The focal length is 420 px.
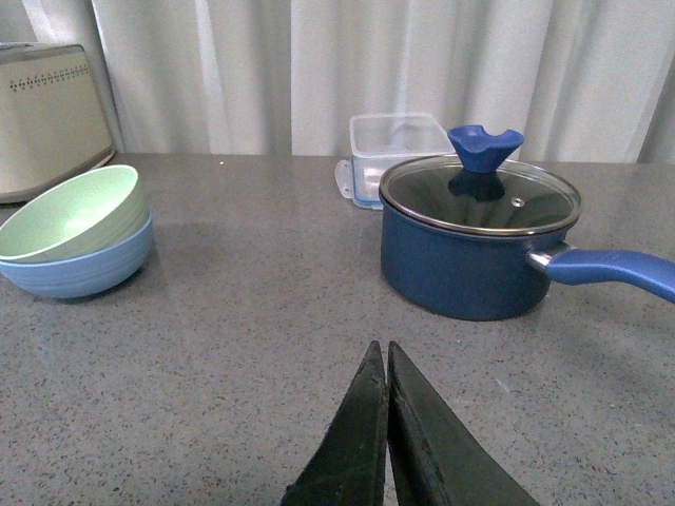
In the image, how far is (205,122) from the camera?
2.409 ft

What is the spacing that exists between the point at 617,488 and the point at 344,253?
29.5cm

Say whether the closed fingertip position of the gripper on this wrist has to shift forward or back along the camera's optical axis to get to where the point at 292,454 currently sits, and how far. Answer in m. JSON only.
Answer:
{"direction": "forward", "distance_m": 0.148}

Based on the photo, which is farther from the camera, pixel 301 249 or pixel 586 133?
pixel 586 133

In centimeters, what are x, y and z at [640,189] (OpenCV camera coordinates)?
(44.1, -10.1, 60.6)

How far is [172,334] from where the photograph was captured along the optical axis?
0.340 m

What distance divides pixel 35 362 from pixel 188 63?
541mm

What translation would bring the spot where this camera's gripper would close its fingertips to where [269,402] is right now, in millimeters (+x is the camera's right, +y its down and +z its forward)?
(-54, 75, 182)

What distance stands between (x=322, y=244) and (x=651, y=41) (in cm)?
58.5

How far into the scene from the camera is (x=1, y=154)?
0.519m

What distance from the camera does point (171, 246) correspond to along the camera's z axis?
18.27 inches

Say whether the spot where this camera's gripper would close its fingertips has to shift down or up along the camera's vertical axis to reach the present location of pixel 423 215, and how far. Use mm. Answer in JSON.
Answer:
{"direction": "up", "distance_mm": 55}

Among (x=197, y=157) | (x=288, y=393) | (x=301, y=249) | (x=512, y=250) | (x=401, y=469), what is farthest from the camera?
(x=197, y=157)

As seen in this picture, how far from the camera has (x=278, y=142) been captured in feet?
2.488

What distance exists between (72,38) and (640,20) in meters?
0.862

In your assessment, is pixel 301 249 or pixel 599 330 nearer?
pixel 599 330

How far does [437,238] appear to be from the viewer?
0.321 meters

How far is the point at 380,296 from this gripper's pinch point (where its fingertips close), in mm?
284

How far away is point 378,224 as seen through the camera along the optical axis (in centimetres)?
50.6

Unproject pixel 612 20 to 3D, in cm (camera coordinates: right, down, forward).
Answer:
(39.8, -34.5, 60.4)

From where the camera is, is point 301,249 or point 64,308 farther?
point 301,249

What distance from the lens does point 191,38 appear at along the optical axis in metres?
0.658

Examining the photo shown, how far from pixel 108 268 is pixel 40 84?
368 mm

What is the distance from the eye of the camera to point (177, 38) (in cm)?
66.7

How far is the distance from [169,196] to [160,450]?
16.22 inches

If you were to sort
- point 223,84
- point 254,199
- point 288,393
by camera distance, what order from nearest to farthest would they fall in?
point 288,393 → point 254,199 → point 223,84

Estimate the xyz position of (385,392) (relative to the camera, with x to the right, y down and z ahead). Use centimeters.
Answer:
(0.9, 2.6, 8.1)
